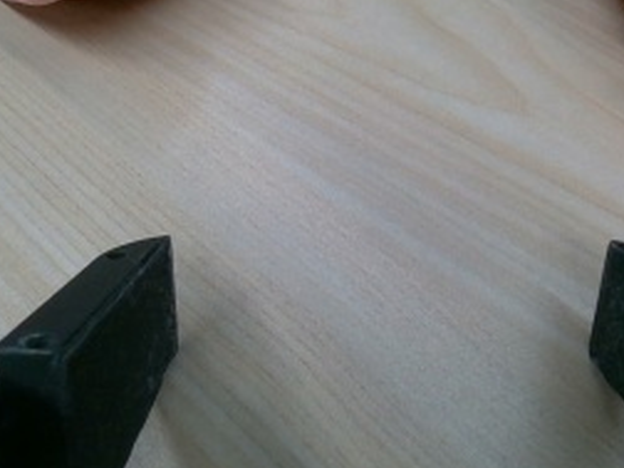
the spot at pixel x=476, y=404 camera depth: 4 in
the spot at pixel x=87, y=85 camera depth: 5 in
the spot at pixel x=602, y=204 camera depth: 5 in
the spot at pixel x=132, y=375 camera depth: 3 in
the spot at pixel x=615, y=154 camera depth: 5 in
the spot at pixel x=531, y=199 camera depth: 5 in
